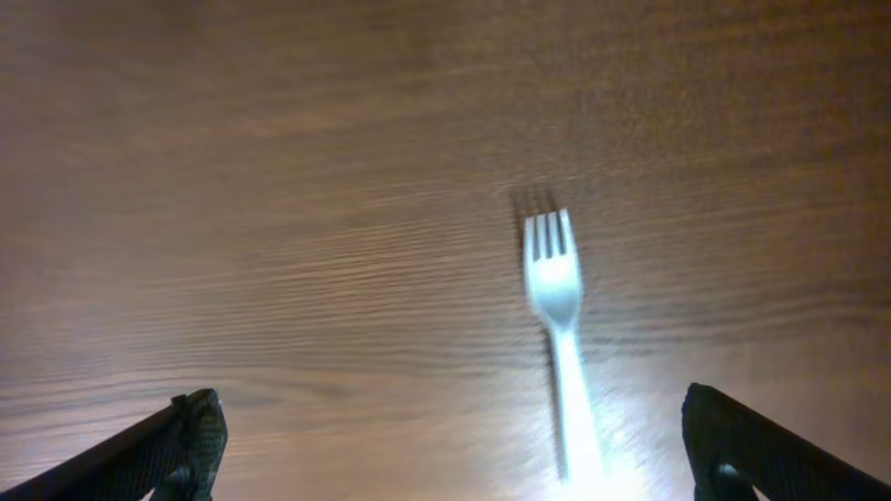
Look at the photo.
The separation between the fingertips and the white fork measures 131 mm.
